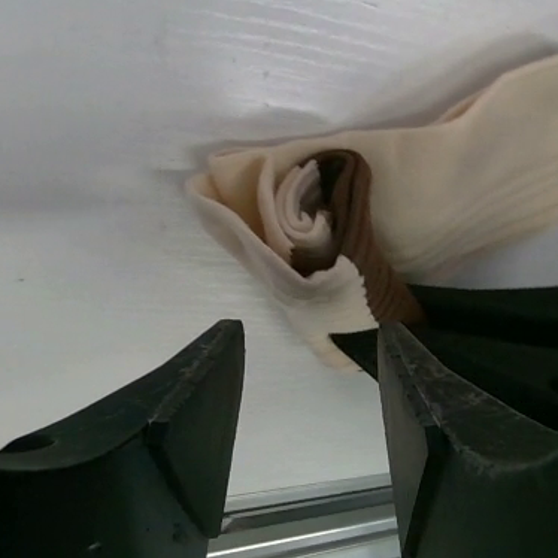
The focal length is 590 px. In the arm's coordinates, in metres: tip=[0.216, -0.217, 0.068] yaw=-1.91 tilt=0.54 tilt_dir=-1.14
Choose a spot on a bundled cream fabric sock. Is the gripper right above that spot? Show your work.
Bundled cream fabric sock: pixel (339, 218)
Going straight down, the gripper lands at: (271, 274)
Error right in the image ≈ 0.023 m
Error up in the image ≈ 0.014 m
Image right, in the arm's axes = (cos(yaw), sin(yaw)) = (cos(-1.91), sin(-1.91)) = (-0.333, -0.943)
Image up, in the arm's axes = (-sin(yaw), cos(yaw)) = (0.943, -0.333)
Move = error right × image right + error up × image up = 0.023 × (-0.333, -0.943) + 0.014 × (0.943, -0.333) = (0.006, -0.026) m
New position = tip + move = (0.216, -0.217) + (0.006, -0.026) = (0.222, -0.243) m
Length of the move = √(0.006² + (-0.026)²) = 0.027 m
Lined up (within 0.02 m)? 0.027 ≥ 0.02, so no
